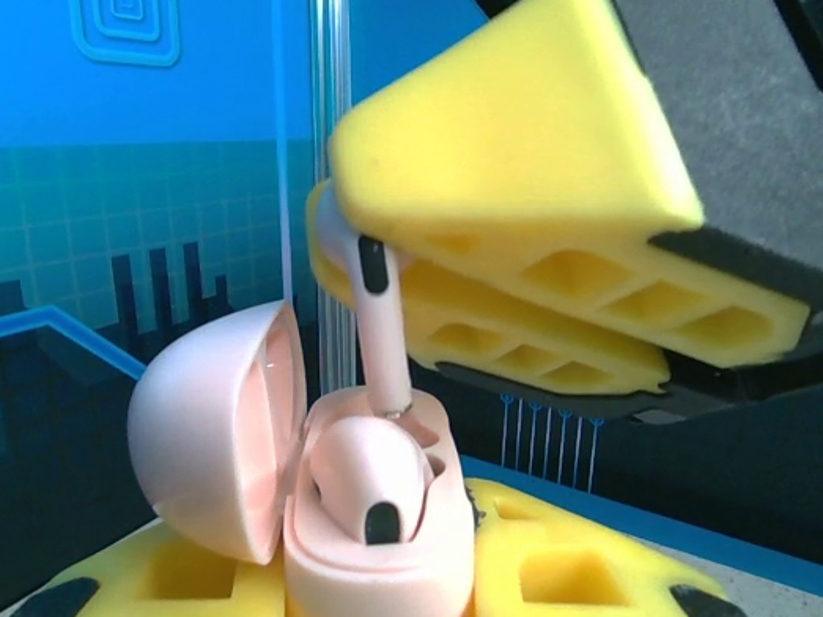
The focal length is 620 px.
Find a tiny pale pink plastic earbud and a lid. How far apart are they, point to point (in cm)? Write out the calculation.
Tiny pale pink plastic earbud: at (370, 472), depth ≈ 6.0 cm
Lid: at (217, 410), depth ≈ 5.8 cm
Difference across the image ≈ 1.6 cm
Depth difference = 6.0 − 5.8 = 0.2 cm
Distance = √(difference across the image² + depth difference²) = √(1.6² + 0.2²) = 1.6 cm
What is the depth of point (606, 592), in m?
0.063
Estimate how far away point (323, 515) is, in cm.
6.2
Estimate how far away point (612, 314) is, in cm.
7.8
